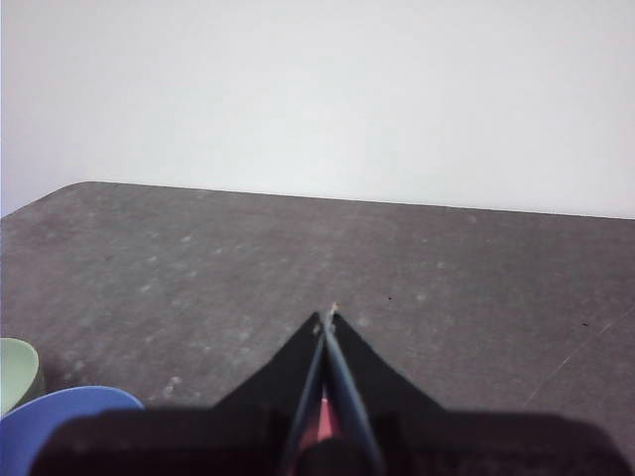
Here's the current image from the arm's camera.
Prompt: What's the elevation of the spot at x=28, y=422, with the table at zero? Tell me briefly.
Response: Measured up from the table, the spot at x=28, y=422 is at 2.6 inches.

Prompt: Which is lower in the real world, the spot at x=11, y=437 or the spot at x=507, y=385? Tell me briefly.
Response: Of the spot at x=11, y=437 and the spot at x=507, y=385, the spot at x=507, y=385 is lower.

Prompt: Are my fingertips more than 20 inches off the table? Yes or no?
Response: no

